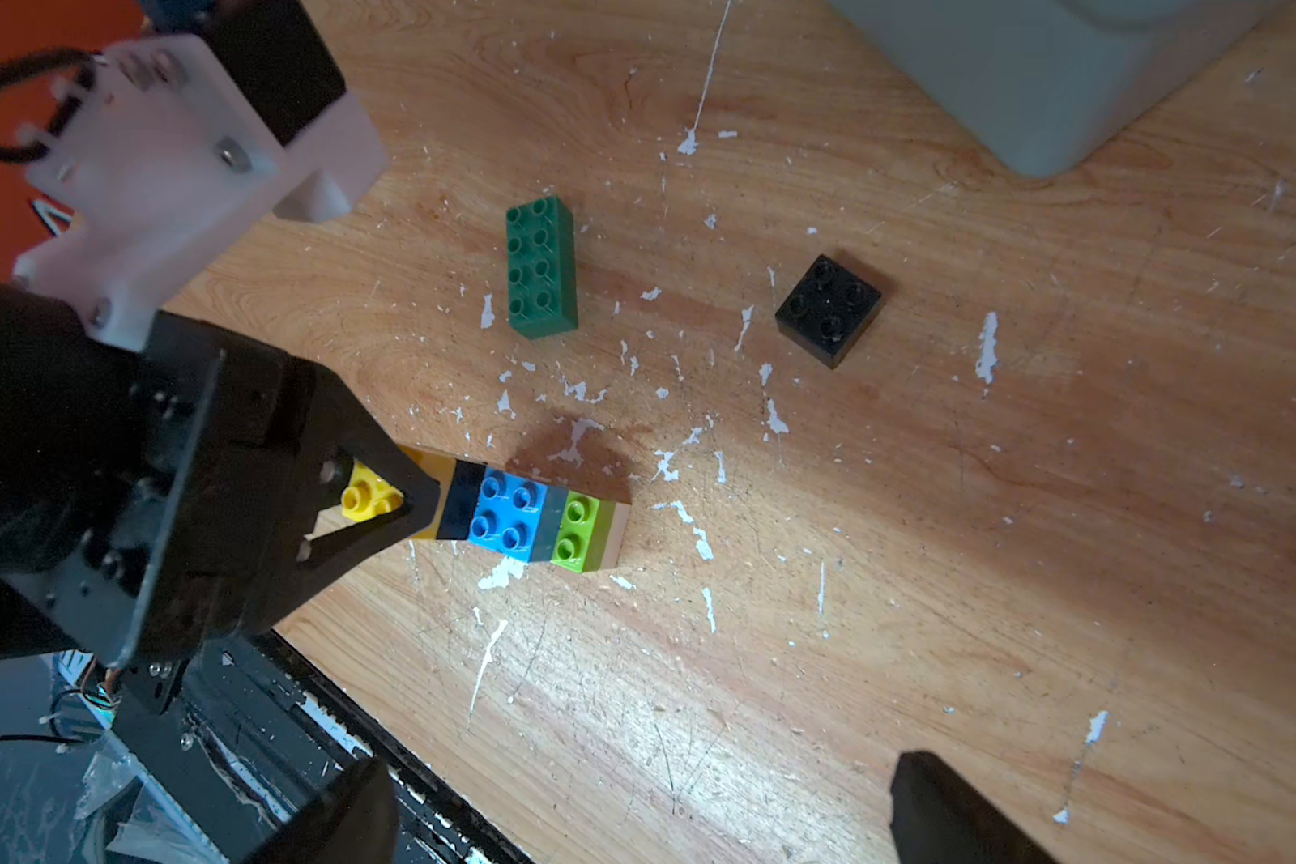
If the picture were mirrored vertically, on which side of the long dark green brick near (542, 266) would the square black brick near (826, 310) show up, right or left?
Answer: Right
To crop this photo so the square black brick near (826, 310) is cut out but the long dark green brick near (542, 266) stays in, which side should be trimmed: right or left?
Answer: Right
